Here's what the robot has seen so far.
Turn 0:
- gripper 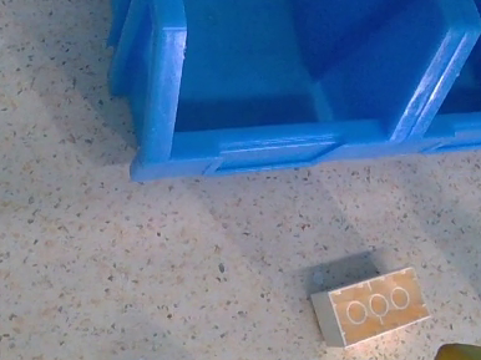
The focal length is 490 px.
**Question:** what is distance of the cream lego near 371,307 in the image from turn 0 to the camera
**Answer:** ~289 mm

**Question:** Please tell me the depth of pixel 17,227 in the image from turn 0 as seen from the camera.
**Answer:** ~242 mm

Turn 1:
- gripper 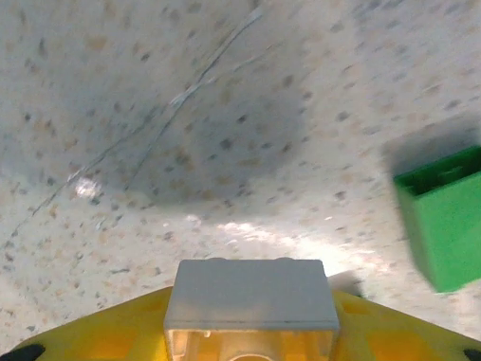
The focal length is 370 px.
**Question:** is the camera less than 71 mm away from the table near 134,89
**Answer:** no

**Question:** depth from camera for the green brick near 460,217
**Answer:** ~110 mm

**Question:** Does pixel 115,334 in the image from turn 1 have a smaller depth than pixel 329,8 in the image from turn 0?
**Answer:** yes

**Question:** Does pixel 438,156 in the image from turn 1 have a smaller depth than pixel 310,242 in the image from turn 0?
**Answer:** yes

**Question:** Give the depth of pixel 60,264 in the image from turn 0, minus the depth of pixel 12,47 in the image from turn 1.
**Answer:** 147 mm

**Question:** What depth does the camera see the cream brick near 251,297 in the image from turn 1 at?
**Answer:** ~75 mm

